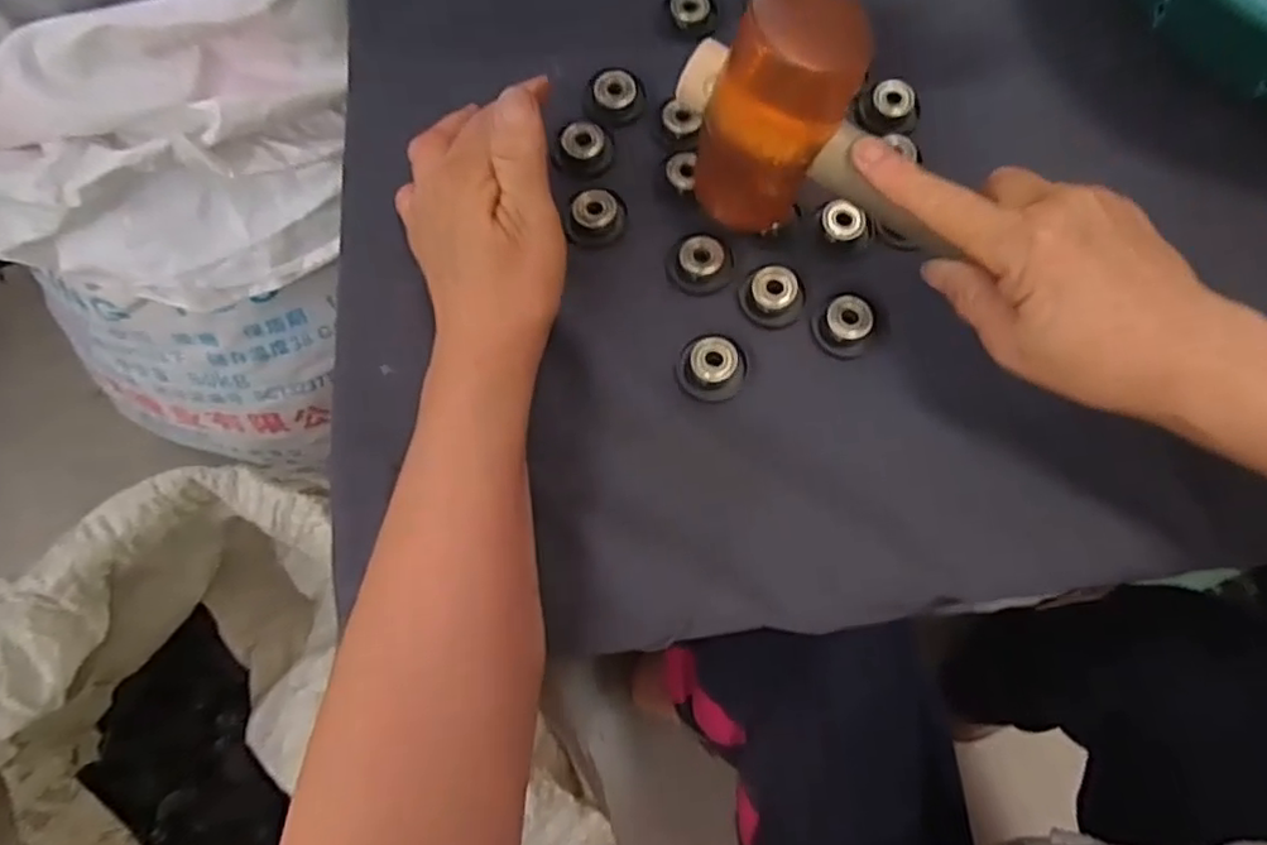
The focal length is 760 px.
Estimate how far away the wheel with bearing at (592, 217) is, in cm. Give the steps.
Edges: (566, 217), (626, 217)
Real size ~ 2.9 cm
Size in the image = 626 - 566 = 60 px
Distance = focal length * real size / size in the image = 760 * 2.9 / 60 = 36.7 cm
